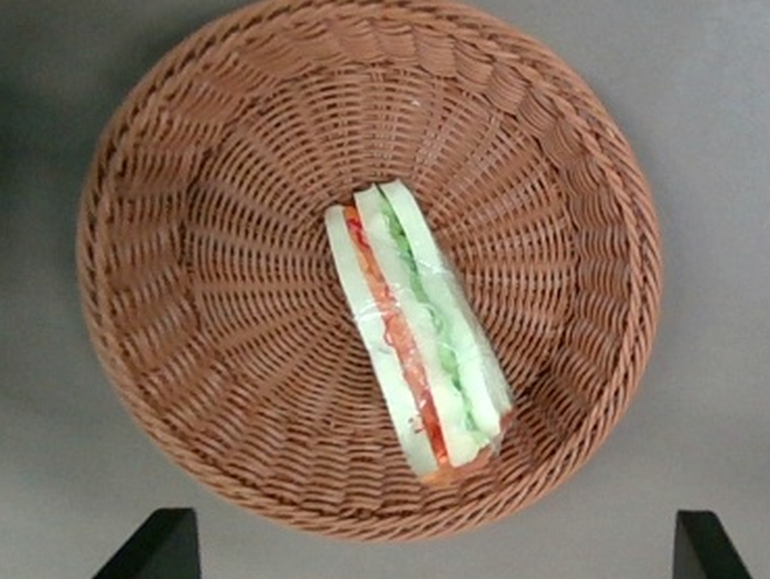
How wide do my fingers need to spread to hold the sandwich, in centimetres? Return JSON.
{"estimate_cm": 5.1}
